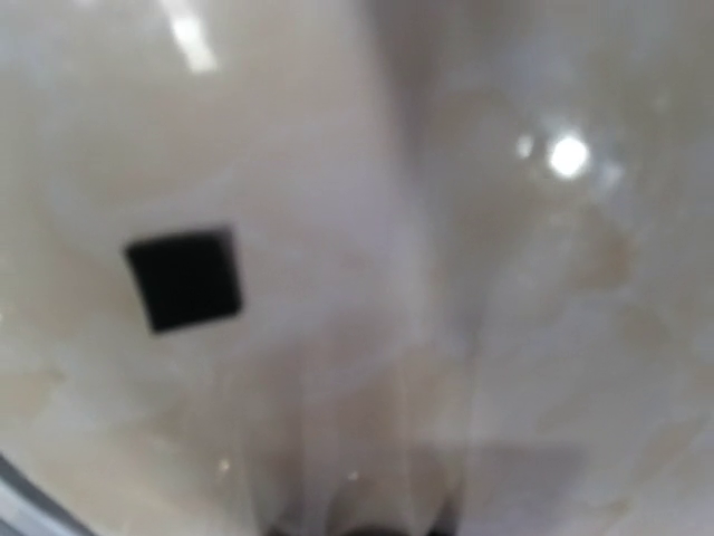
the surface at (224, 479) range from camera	8cm
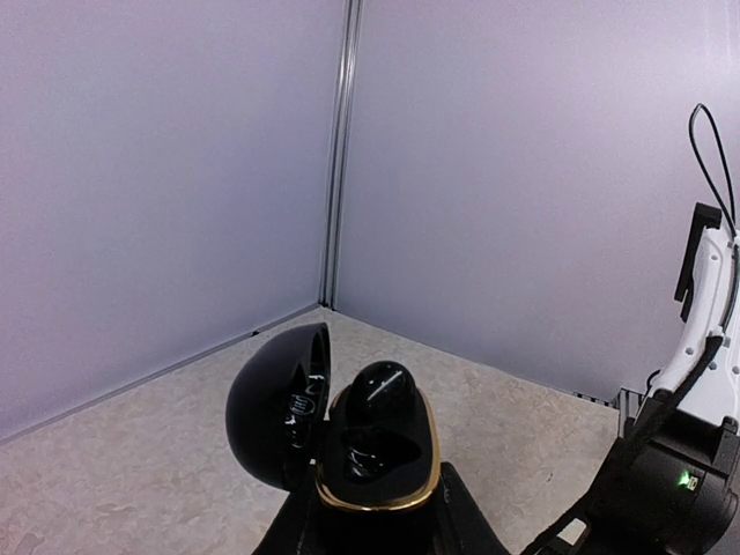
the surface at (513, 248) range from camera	79cm
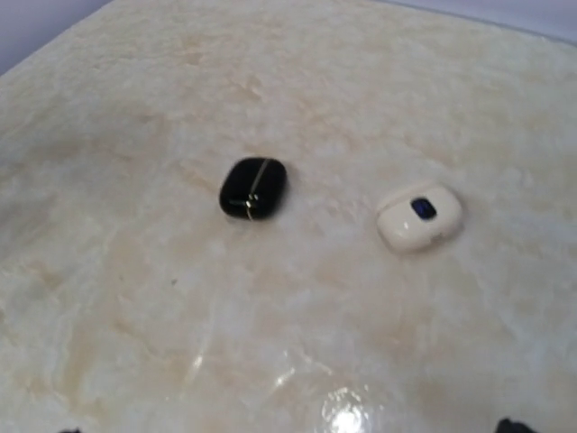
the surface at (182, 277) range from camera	31cm
